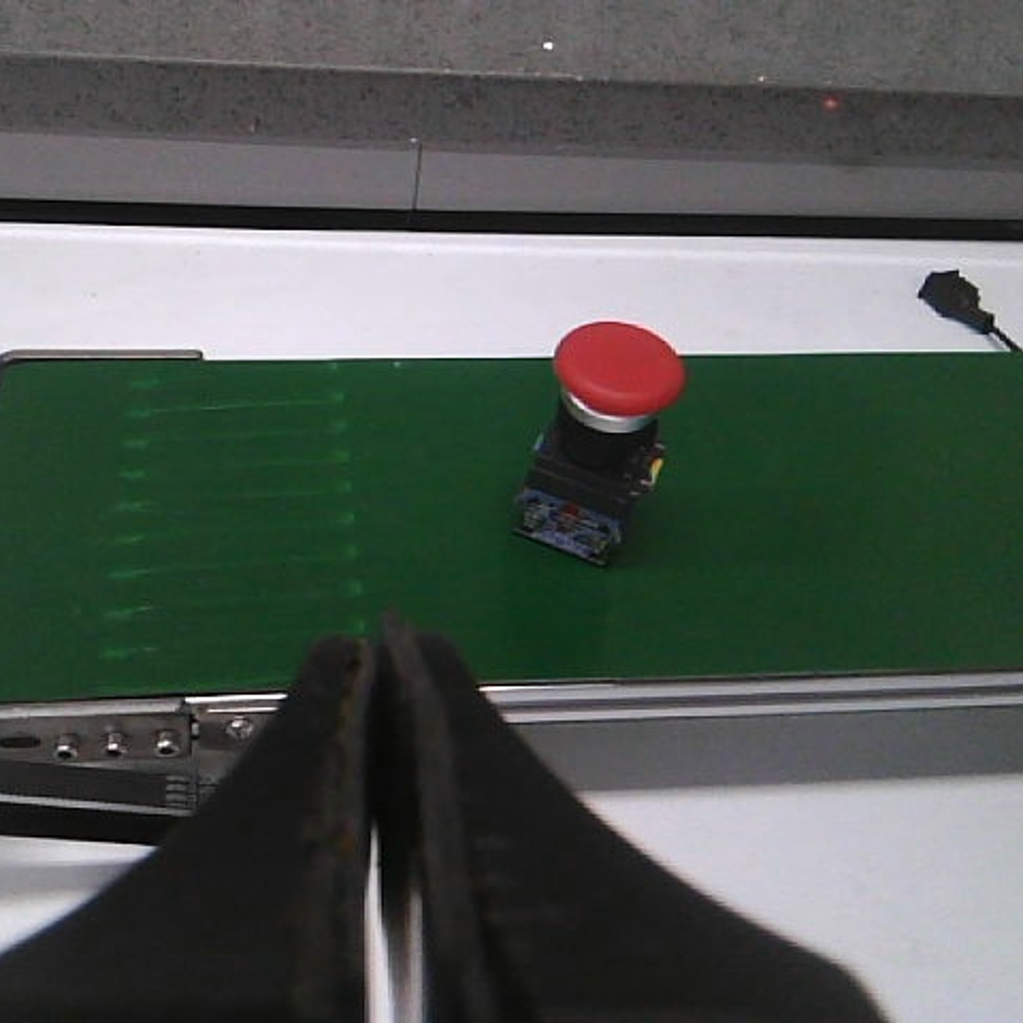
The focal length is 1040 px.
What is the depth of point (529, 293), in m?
0.557
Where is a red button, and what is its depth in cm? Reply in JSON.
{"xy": [619, 367], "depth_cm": 30.7}
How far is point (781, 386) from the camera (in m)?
0.414
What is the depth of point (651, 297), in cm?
56.1
